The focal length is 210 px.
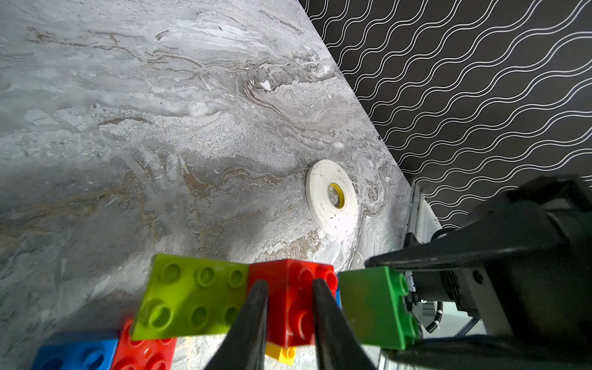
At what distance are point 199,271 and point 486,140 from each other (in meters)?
0.65

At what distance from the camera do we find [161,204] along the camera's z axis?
0.19 metres

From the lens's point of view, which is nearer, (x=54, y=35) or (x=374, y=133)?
(x=54, y=35)

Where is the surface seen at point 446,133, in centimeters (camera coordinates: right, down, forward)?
(39.6, -10.0, 52.6)

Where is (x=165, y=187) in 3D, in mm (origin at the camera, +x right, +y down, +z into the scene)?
(-118, 10, 195)

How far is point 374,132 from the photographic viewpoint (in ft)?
1.81

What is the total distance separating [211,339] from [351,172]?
33.3 centimetres

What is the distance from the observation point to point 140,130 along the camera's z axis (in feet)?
0.65

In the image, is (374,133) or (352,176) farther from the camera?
(374,133)

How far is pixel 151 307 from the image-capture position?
8.8 cm

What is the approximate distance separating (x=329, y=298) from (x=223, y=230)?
163 millimetres

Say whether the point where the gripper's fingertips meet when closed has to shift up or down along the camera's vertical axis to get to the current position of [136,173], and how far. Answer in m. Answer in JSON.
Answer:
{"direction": "up", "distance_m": 0.052}

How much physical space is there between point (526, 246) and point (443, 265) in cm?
3.4

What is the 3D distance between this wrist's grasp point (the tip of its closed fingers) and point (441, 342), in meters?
0.08

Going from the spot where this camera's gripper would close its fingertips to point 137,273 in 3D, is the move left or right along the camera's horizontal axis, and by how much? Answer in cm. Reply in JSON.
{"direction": "left", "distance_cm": 12.1}

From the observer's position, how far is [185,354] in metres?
0.17

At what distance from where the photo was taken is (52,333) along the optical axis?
128 millimetres

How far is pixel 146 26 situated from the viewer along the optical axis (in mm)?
235

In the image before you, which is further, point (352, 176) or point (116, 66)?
point (352, 176)

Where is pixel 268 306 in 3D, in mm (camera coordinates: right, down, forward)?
(-10, 53, 90)

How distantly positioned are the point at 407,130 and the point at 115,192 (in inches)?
24.81

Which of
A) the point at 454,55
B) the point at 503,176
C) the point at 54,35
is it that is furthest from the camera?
the point at 503,176

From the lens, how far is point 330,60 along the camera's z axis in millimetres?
522

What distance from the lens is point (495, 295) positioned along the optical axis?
0.12 metres

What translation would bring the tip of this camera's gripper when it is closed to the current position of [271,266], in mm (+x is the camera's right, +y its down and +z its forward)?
(-10, -9, 6)

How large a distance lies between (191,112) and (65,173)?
11.9 centimetres

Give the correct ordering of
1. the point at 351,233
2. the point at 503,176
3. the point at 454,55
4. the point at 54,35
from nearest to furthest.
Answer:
the point at 54,35
the point at 351,233
the point at 454,55
the point at 503,176
